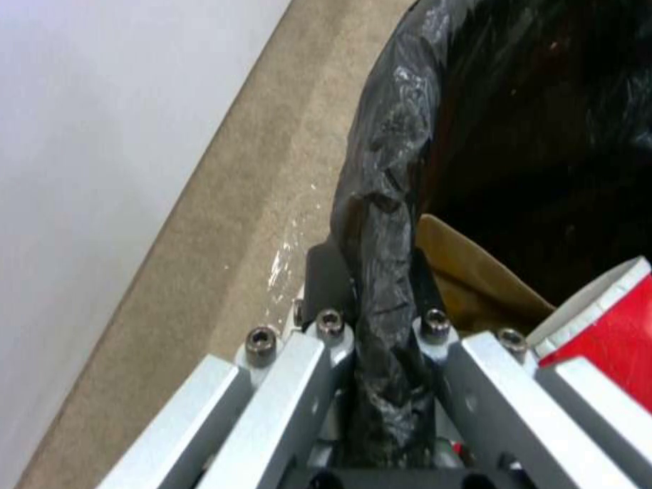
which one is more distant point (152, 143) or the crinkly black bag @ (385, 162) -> Point (152, 143)
